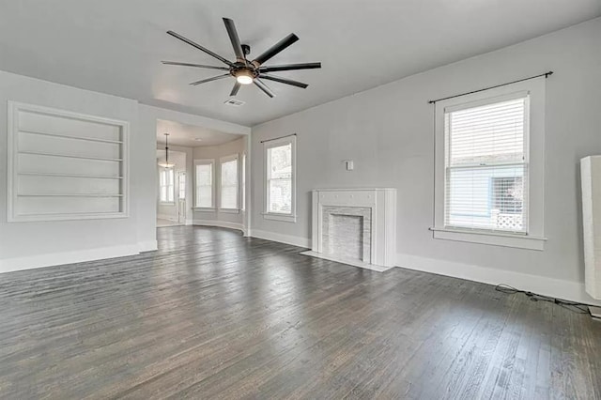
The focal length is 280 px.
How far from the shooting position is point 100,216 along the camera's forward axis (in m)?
4.89

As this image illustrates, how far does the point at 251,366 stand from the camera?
1.79 m

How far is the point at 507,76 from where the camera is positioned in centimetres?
332

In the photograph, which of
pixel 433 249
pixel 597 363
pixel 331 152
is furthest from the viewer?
pixel 331 152

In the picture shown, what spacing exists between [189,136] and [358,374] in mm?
8079

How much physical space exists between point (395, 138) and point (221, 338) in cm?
371

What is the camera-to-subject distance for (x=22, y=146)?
14.1ft

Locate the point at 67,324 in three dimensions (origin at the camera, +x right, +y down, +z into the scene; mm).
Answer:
(-2011, 1072, 2375)

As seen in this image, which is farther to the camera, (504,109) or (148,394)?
(504,109)

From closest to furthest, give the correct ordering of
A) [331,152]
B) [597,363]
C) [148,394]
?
[148,394] < [597,363] < [331,152]

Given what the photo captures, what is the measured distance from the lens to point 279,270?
404 centimetres

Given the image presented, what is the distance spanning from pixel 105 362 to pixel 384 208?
143 inches

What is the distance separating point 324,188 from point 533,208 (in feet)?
10.6

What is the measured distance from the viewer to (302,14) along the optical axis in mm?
2699

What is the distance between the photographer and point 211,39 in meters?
3.11

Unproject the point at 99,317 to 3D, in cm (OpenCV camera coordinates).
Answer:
(-183, 107, 250)

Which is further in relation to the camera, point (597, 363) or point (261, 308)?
point (261, 308)

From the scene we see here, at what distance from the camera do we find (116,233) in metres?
5.07

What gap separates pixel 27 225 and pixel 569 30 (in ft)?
24.7

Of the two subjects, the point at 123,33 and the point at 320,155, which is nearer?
the point at 123,33

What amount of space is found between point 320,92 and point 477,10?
2.58m

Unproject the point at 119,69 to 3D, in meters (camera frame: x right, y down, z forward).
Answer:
(-2.54, -1.84, 3.88)

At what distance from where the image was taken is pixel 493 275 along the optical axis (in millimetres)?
3436
